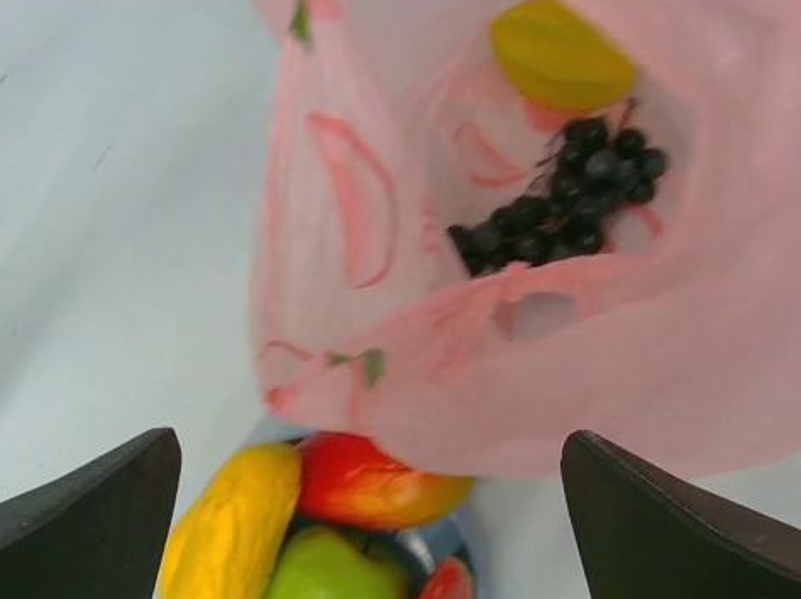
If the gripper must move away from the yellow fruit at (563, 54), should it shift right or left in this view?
left
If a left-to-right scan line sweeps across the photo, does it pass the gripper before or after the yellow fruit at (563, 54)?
before
